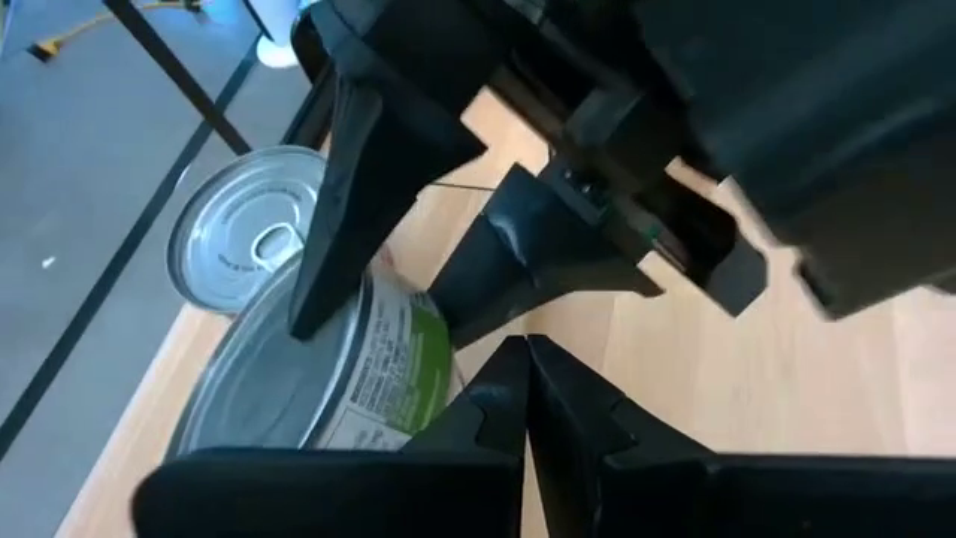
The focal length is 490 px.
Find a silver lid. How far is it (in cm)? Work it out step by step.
Pixel: (241, 229)
Edges: (180, 290), (314, 152)
Size in pixels = sqrt((314 - 180)^2 + (290 - 152)^2) = 192 px
Real size ≈ 8.4 cm
Distance from the camera = focal length * real size / size in pixels = 490 * 8.4 / 192 = 21.4 cm
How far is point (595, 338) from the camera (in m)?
0.269
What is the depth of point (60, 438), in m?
1.315
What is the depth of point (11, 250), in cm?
169.5
